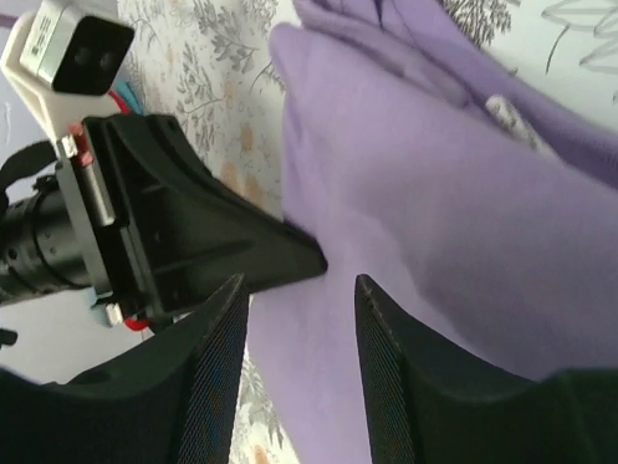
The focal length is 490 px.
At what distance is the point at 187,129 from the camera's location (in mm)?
424

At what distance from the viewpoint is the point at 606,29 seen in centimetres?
11.4

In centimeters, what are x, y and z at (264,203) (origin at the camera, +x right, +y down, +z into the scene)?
(-2.8, -1.8, 30.8)

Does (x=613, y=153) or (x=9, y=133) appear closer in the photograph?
(x=613, y=153)

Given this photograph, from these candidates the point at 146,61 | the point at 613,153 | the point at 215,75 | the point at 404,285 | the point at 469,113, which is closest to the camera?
the point at 613,153

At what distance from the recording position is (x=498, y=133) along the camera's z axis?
5.35 inches

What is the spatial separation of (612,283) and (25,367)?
92.3cm

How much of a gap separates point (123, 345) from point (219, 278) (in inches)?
30.28

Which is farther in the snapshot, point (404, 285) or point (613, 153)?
point (404, 285)

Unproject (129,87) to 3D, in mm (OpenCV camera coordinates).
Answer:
(-225, -181, 605)

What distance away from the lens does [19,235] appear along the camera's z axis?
246 millimetres

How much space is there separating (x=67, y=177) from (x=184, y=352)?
0.17 metres

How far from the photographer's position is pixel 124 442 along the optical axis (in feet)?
0.17

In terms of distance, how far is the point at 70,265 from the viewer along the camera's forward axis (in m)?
0.25

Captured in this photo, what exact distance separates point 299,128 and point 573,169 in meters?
0.14

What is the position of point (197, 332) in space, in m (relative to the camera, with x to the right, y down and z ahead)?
(-0.022, 0.020, 0.097)

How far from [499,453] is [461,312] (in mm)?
115

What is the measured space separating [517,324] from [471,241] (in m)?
0.03

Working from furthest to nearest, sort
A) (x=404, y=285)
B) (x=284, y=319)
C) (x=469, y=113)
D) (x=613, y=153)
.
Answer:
(x=284, y=319) → (x=404, y=285) → (x=469, y=113) → (x=613, y=153)

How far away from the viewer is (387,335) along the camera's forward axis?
0.10 metres

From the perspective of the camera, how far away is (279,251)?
23.1cm

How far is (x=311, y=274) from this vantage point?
23.0 cm

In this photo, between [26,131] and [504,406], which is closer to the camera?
[504,406]
